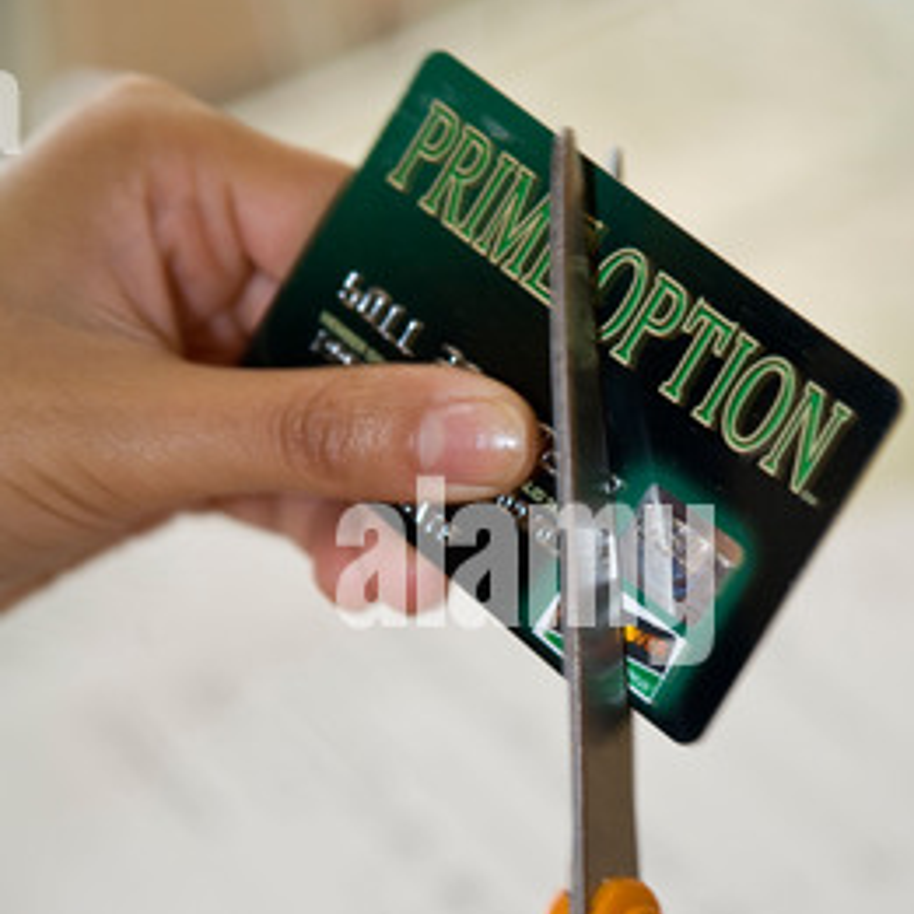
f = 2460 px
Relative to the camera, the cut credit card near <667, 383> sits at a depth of 34.3 cm.
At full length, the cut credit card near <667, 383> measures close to 8.5 cm.
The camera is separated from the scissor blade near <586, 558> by 34.0 cm.
